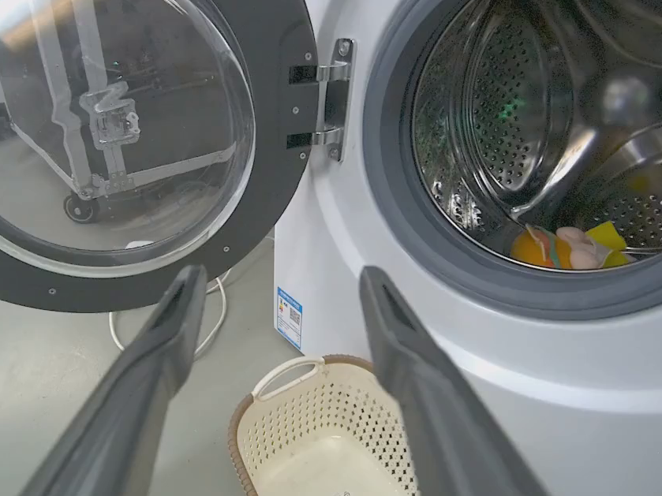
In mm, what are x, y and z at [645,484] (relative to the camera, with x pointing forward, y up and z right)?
(357, -207, 274)

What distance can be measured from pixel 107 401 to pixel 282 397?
497 millimetres

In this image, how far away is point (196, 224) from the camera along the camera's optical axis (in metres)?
0.363

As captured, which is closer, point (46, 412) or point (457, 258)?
point (457, 258)

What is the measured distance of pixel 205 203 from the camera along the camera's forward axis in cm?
35.7

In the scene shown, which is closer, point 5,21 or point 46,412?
point 5,21

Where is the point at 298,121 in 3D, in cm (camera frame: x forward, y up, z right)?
(45.3, 14.8, -3.9)

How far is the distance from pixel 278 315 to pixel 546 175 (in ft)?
1.747

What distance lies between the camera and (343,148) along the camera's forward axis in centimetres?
50.1

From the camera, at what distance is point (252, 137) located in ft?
1.139

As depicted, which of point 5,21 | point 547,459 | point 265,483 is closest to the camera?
point 5,21

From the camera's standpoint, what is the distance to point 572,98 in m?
0.651

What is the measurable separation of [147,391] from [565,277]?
417 mm

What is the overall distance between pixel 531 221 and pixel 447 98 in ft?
0.890

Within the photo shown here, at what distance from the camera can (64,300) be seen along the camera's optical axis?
41.1 cm

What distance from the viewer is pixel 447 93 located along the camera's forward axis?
744mm

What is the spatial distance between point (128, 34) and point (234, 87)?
0.291 ft

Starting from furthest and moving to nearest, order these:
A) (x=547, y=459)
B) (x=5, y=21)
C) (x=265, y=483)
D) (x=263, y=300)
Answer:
(x=263, y=300) → (x=265, y=483) → (x=547, y=459) → (x=5, y=21)

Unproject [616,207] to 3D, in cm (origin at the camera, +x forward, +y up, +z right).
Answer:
(66.6, 6.3, 44.6)

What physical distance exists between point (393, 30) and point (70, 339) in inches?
31.13

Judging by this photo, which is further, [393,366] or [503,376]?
[503,376]

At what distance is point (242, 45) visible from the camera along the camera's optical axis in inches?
14.63

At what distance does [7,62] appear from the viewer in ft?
0.831
